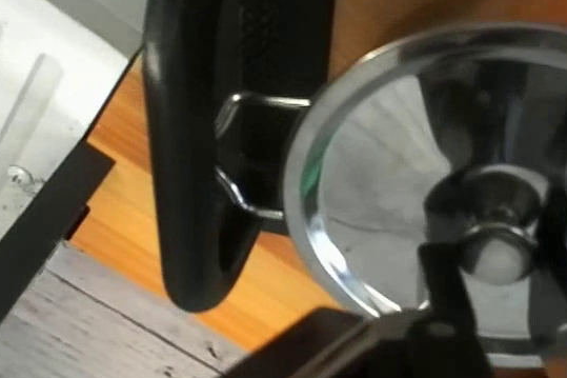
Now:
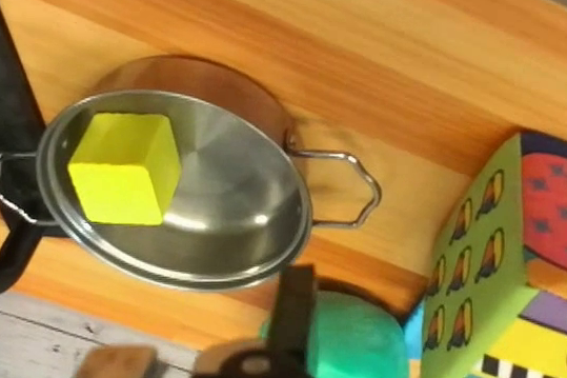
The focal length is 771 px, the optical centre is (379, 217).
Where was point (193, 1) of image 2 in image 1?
out of view
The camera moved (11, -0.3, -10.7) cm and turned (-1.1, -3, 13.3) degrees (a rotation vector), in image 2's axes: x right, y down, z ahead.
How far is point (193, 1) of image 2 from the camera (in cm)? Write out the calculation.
In image 1: out of view, so can't triangulate
Estimated depth ≈ 25.2 cm
